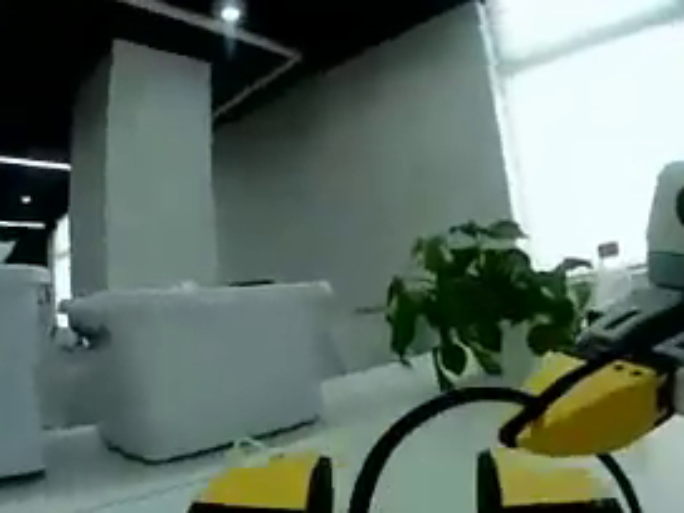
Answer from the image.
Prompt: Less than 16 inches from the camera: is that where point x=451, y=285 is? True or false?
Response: false

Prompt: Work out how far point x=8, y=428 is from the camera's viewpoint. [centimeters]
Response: 56.7 centimeters

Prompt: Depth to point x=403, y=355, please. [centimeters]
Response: 101.6 centimeters

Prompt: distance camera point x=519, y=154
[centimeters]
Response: 275.7 centimeters

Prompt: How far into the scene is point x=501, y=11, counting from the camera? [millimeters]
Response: 2819 millimeters

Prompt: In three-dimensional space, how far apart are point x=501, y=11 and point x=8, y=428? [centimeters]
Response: 313.5 centimeters

